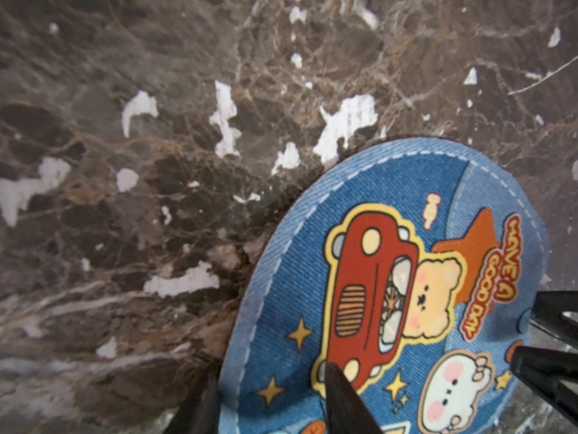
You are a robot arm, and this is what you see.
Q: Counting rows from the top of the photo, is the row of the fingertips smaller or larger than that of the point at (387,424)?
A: The row number is smaller for the fingertips.
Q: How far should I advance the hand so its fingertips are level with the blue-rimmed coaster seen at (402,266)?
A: 1.1 in or so.
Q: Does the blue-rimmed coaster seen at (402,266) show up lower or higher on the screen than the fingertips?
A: In the image, the blue-rimmed coaster seen at (402,266) appears higher than the fingertips.
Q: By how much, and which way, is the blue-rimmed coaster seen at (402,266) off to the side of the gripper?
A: About 2.1 in right.
